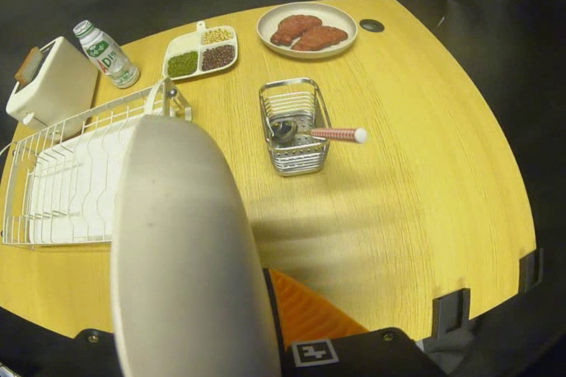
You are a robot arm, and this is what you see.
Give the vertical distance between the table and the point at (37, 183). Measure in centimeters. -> around 1.8 cm
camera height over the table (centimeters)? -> around 34.6 cm
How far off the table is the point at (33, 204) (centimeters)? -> around 1.5 cm
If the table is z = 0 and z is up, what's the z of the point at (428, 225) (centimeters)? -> around 0.0 cm
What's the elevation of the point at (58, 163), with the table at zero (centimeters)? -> around 1.5 cm
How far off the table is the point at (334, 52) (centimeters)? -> around 1.6 cm
